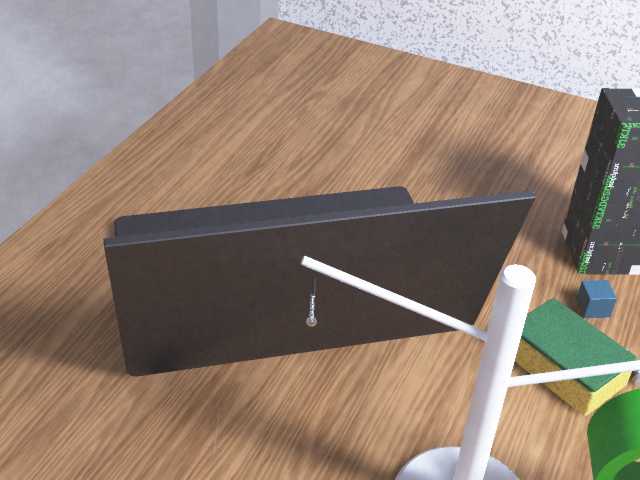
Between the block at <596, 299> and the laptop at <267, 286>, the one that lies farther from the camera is the block.
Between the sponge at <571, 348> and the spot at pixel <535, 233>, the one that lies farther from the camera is the spot at pixel <535, 233>.
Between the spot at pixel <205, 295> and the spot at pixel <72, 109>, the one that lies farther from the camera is the spot at pixel <72, 109>.
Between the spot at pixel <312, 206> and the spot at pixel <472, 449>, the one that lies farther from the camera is the spot at pixel <312, 206>.
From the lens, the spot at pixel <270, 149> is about 44.3 in away.
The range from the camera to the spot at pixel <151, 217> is 39.1 in.
